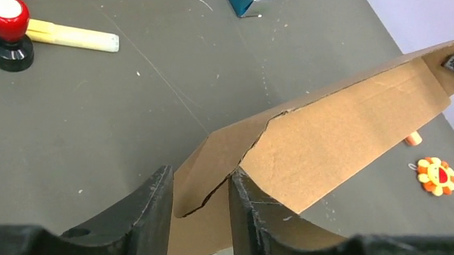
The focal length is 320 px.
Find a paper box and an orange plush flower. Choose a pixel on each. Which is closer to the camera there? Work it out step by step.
Paper box: at (301, 147), depth ≈ 19.8 cm
Orange plush flower: at (434, 172), depth ≈ 52.5 cm
Depths: 19.8 < 52.5
Closer to the camera: paper box
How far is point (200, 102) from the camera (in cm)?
41.6
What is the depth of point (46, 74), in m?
0.350
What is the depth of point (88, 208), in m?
0.314
